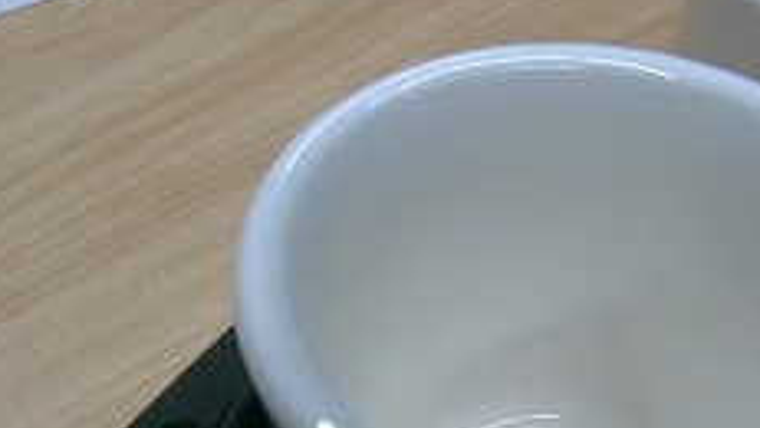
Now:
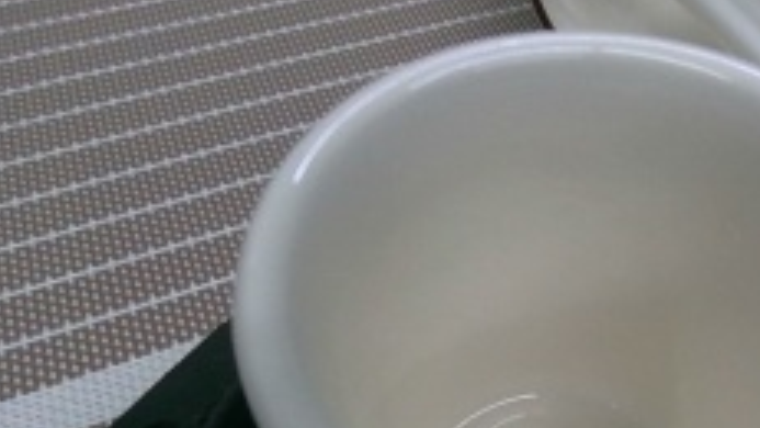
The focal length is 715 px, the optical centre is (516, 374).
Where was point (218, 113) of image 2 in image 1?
out of view
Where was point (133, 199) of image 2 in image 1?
out of view
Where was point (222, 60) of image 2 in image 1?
out of view
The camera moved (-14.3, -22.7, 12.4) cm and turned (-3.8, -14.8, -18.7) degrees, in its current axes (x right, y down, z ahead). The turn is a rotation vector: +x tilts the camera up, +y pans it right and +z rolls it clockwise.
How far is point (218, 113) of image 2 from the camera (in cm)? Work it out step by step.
Same point in image 1: out of view, so can't triangulate
Depth ~ 17.2 cm
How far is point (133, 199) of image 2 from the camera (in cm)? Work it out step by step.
Same point in image 1: out of view, so can't triangulate
Depth ~ 15.6 cm
